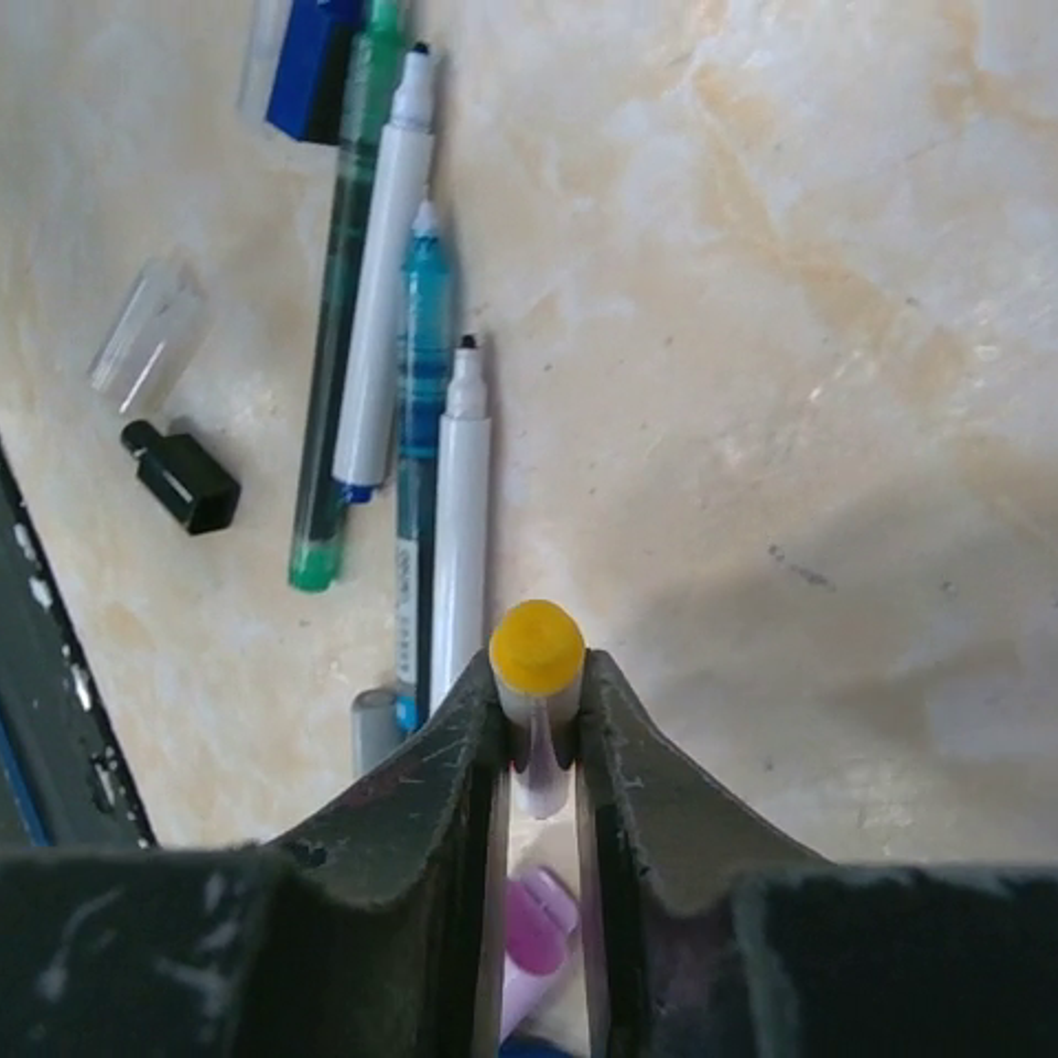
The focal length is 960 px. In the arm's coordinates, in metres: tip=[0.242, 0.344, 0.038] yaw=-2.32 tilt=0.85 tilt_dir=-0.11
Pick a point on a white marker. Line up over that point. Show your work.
White marker: pixel (362, 450)
Where the gripper would land: (626, 627)
Error right in the picture ≈ -0.055 m
Error up in the picture ≈ 0.028 m
Picture right, in the arm's axes = (cos(yaw), sin(yaw)) = (cos(-2.32), sin(-2.32)) = (-0.681, -0.732)
Picture up, in the arm's axes = (-sin(yaw), cos(yaw)) = (0.732, -0.681)
Move = error right * picture right + error up * picture up = -0.055 * (-0.681, -0.732) + 0.028 * (0.732, -0.681) = (0.058, 0.021) m
Goal = tip + move = (0.242, 0.344) + (0.058, 0.021) = (0.300, 0.365) m
Length of the move = sqrt(0.058^2 + 0.021^2) = 0.062 m
Lined up before the move (within 0.02 m)? 0.062 >= 0.02, so no
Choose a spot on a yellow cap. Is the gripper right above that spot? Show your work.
Yellow cap: pixel (536, 644)
Where the gripper would land: (626, 627)
Error right in the picture ≈ 0.020 m (measured parallel to the ground, though from here the point appears left of the landing spot)
Error up in the picture ≈ 0.017 m
Picture right, in the arm's axes = (cos(yaw), sin(yaw)) = (cos(-2.32), sin(-2.32)) = (-0.681, -0.732)
Picture up, in the arm's axes = (-sin(yaw), cos(yaw)) = (0.732, -0.681)
Move = error right * picture right + error up * picture up = 0.020 * (-0.681, -0.732) + 0.017 * (0.732, -0.681) = (-0.001, -0.026) m
Goal = tip + move = (0.242, 0.344) + (-0.001, -0.026) = (0.241, 0.318) m
Length of the move = sqrt((-0.001)^2 + (-0.026)^2) = 0.026 m
Lined up (within 0.02 m)? 0.026 >= 0.02, so no
